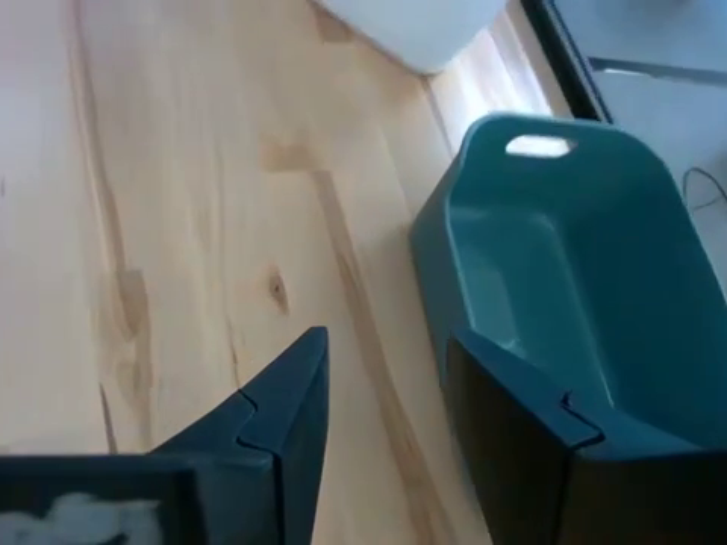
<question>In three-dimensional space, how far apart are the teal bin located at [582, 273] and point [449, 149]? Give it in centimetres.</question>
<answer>around 11.9 centimetres</answer>
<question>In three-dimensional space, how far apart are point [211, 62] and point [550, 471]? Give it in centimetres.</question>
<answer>around 28.0 centimetres</answer>
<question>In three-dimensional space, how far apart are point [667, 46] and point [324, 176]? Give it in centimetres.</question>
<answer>around 283.6 centimetres</answer>
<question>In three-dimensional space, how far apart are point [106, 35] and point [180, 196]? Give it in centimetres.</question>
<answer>around 10.1 centimetres</answer>
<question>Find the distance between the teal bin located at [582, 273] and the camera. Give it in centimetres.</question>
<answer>around 32.1 centimetres</answer>
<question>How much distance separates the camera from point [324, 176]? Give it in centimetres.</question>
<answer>around 28.2 centimetres</answer>
